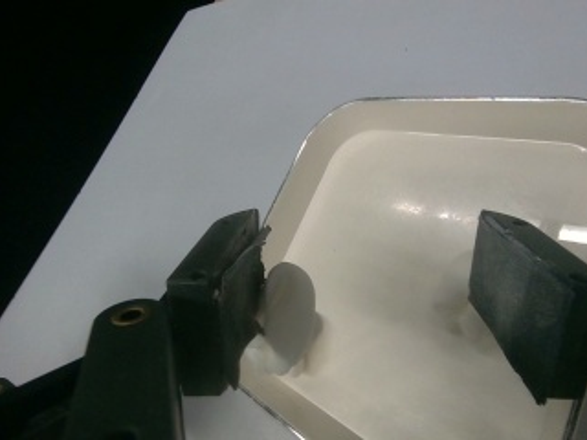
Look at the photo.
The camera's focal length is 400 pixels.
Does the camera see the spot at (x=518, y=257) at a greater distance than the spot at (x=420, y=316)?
nope
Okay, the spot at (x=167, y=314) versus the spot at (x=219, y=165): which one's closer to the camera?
the spot at (x=167, y=314)
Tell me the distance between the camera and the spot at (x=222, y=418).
about 0.199 m
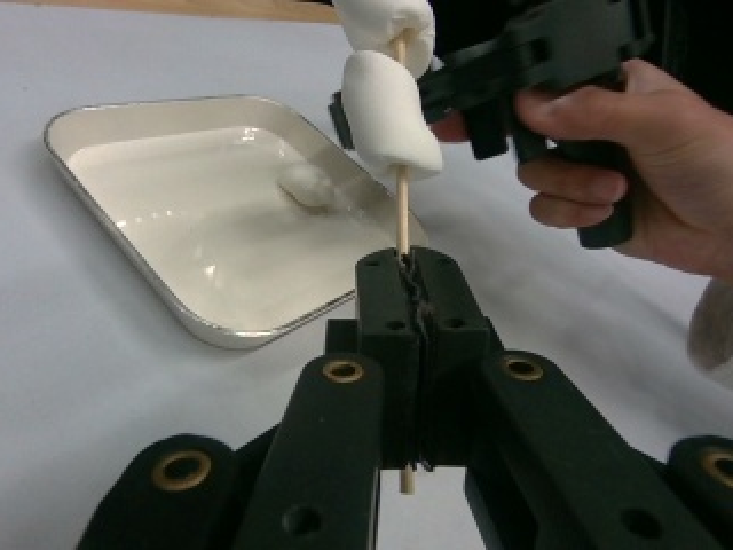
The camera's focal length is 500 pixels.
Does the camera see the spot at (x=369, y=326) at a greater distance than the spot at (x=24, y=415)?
nope
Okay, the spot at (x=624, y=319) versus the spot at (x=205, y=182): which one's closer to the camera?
the spot at (x=205, y=182)
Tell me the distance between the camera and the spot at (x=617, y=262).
about 0.391 m
